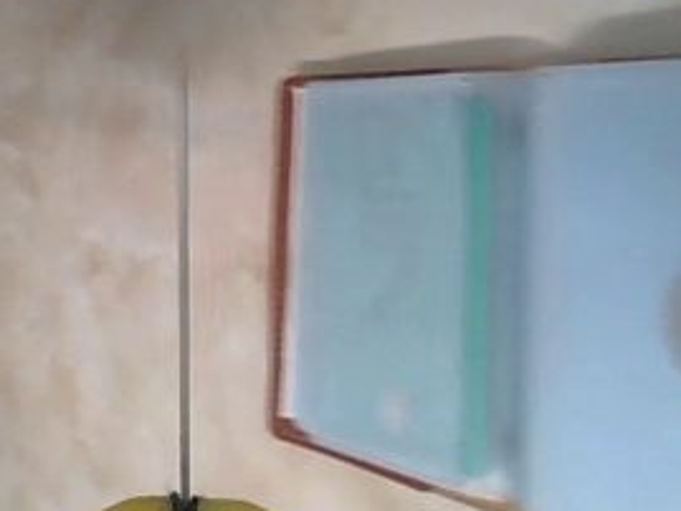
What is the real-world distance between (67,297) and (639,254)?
0.800ft

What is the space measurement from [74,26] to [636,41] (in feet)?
0.757

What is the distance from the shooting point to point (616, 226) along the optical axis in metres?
0.206

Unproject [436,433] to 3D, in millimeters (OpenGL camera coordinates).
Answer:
(22, -41, -243)

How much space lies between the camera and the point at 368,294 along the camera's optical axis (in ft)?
0.840

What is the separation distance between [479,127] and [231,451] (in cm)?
13.9

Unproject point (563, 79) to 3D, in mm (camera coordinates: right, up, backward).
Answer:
(45, 37, -213)

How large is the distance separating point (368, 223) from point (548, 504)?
0.255 feet

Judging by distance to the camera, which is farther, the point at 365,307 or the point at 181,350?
the point at 181,350

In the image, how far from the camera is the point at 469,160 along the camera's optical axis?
0.232 metres

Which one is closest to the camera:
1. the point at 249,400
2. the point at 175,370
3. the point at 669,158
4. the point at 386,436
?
the point at 669,158

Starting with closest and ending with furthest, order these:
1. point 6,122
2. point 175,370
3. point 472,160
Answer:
point 472,160 → point 175,370 → point 6,122

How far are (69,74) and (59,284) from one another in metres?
0.083

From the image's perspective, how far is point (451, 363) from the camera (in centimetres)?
23.8

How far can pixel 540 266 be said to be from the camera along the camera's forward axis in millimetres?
219

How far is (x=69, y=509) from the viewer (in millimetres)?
384

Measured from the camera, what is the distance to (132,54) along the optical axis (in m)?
0.346

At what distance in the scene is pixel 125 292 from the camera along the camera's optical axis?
35.3cm

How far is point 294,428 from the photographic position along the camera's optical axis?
0.284 metres

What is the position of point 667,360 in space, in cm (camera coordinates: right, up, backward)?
(6.0, -1.9, -19.9)

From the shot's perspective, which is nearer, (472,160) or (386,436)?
(472,160)

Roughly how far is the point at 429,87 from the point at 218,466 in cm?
14.5
